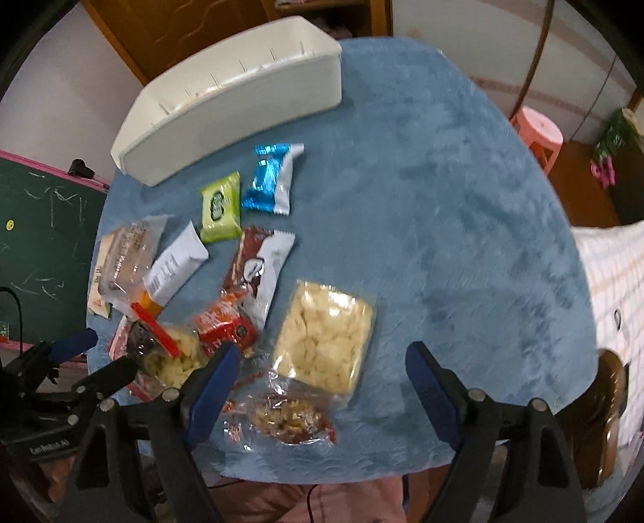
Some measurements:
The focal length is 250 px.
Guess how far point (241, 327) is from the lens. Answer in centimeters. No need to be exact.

About 17 cm from the camera.

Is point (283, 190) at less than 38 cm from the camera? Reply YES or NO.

YES.

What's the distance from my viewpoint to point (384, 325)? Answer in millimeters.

It's about 184 mm away.

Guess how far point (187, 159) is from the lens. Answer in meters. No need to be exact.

It's about 0.26 m away.

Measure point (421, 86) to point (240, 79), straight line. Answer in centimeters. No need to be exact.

approx 25 cm

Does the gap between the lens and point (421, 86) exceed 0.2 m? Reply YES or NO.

YES.

